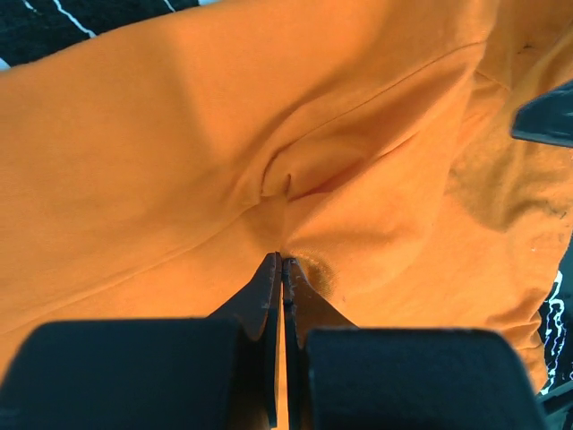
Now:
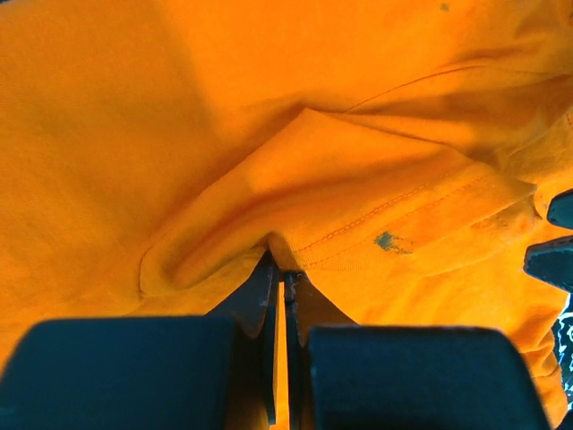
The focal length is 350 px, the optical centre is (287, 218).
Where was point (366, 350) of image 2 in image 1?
on the gripper
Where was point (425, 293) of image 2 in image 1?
[463, 254]
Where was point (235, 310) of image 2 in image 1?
on the gripper
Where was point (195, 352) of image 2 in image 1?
on the gripper
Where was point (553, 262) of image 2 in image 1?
moved
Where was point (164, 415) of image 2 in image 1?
on the gripper
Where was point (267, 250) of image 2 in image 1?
moved
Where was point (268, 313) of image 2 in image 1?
on the gripper
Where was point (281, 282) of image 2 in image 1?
on the gripper
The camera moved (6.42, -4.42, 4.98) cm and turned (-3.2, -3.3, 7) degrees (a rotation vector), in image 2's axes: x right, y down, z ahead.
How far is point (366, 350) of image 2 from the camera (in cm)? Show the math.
Same point in image 1: it moves with the camera, so can't triangulate
Estimated depth ≈ 3.2 cm
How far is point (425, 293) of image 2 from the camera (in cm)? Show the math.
Same point in image 1: (463, 254)
Lens distortion: small
Without the rotation = (463, 254) rotated by (3.2, 3.3, -7) degrees = (491, 212)
Disparity in y = 212 - 293 = -81 px
Pixels from centre = 212 - 218 = -6 px
Depth = (focal length · move down - pixels from centre · move ahead) / disparity = (350 · (-4.42) - (-6) · 4.98) / (-81) = (-1547 - (-29.88)) / (-81) = -1517.12 / (-81) = 18.7 cm
